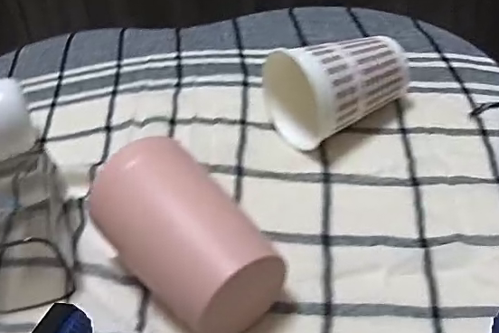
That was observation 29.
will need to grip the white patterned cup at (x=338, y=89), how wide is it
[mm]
about 61 millimeters

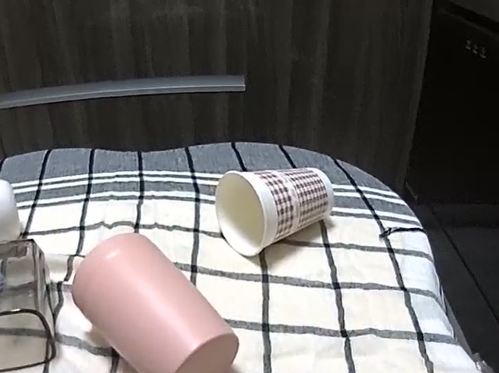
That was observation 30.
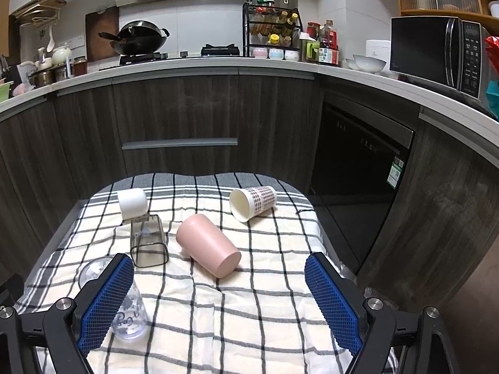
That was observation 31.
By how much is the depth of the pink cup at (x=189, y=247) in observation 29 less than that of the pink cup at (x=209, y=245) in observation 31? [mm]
102 millimeters

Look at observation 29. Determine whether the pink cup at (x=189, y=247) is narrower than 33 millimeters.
no

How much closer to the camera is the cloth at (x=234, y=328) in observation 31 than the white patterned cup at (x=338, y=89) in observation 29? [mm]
74 millimeters

